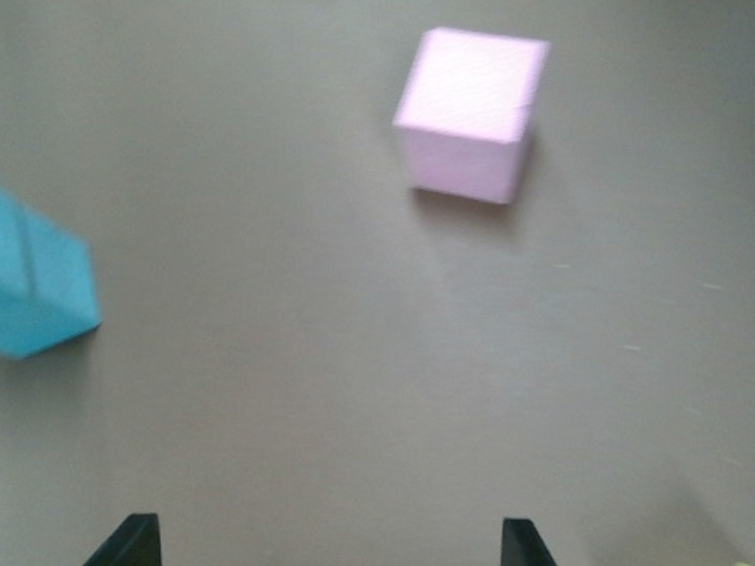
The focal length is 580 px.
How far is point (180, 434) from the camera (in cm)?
33.8
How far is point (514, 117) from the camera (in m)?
0.285
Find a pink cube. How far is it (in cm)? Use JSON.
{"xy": [463, 120], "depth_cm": 29.0}
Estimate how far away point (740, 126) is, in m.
0.326
